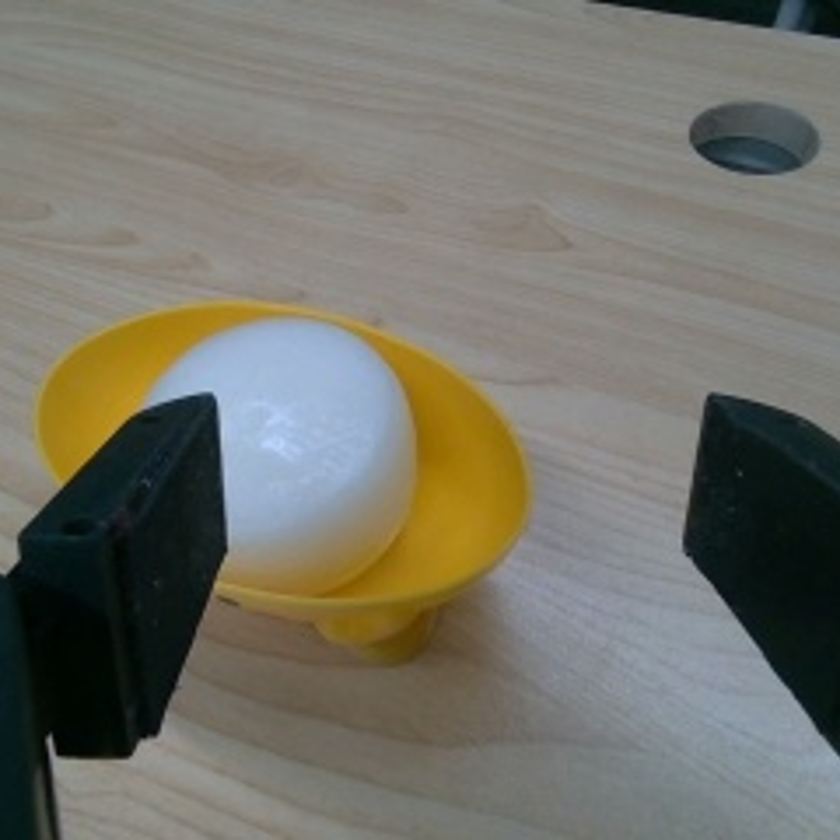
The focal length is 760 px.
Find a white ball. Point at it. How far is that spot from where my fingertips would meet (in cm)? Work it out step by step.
Where the fingertips would meet: pixel (454, 464), depth: about 11.2 cm
White ball: pixel (306, 386), depth: about 17.1 cm
Ahead = object depth - fingertip depth = 17.1 - 11.2 = 5.9 cm
Right of the fingertips: about -2.8 cm
Down from the fingertips: about -1.4 cm
Distance = sqrt(ahead^2 + right^2 + down^2) = sqrt(5.9^2 + (-2.8)^2 + (-1.4)^2) = 6.7 cm
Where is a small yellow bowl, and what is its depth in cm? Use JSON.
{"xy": [372, 617], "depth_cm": 16.4}
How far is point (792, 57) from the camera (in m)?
0.338
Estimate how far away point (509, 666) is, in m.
0.195
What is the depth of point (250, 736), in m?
0.192
